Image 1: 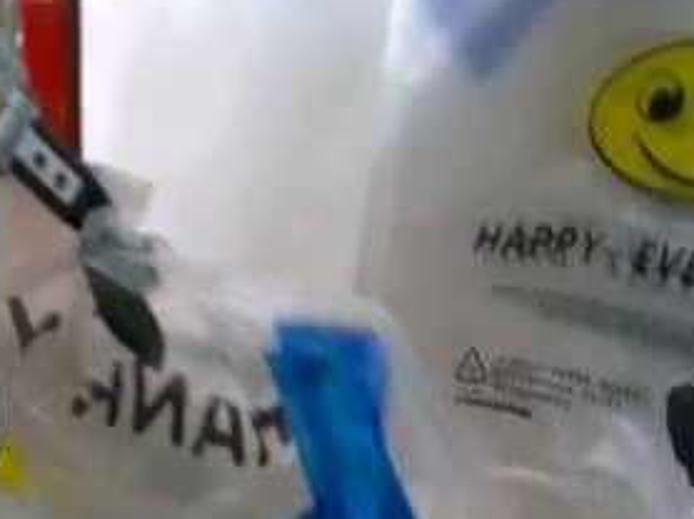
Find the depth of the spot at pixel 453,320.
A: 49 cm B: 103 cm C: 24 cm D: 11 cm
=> A
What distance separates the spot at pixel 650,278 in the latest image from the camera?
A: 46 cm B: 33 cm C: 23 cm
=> A
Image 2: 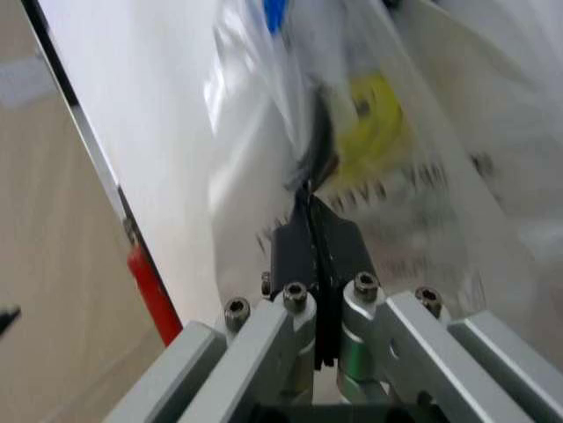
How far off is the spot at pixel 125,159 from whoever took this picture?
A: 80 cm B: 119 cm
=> A
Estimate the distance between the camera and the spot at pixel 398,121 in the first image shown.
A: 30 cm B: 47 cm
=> B
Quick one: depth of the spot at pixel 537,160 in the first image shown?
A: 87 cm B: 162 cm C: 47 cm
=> C
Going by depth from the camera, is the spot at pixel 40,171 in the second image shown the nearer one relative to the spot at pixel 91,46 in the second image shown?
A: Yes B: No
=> B
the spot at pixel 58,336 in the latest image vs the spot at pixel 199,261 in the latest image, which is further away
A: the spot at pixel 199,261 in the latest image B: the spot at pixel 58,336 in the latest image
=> B
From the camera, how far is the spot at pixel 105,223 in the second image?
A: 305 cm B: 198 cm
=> B
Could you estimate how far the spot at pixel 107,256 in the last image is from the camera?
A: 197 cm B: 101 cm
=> A
